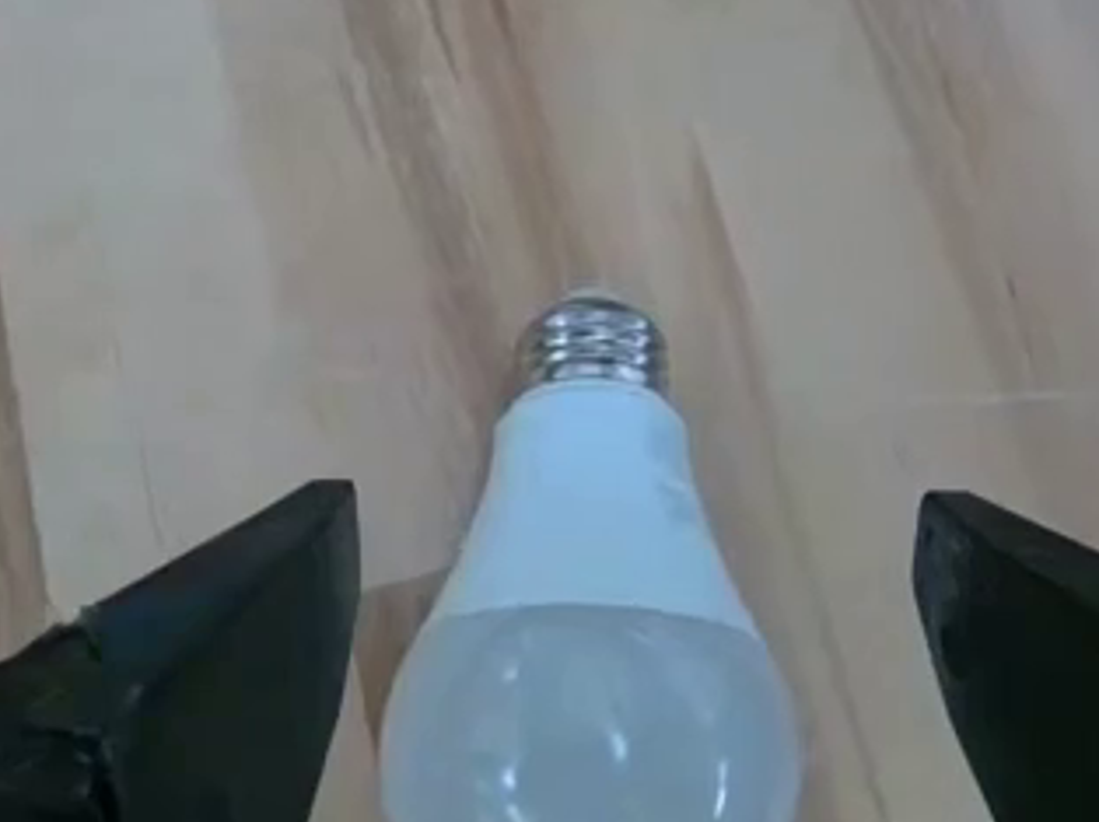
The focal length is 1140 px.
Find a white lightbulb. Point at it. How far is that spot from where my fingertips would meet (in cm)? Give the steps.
Where the fingertips would meet: pixel (655, 548), depth ≈ 10.9 cm
White lightbulb: pixel (593, 655), depth ≈ 14.7 cm
Forward = object depth − fingertip depth = 14.7 − 10.9 = 3.8 cm
Right of the fingertips ≈ -0.4 cm
Down from the fingertips ≈ 2.0 cm
Total distance = √(forward² + right² + down²) = √(3.8² + (-0.4)² + 2.0²) = 4.3 cm
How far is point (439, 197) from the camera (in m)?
0.22
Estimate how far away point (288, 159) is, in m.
0.22
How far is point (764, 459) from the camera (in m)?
0.21
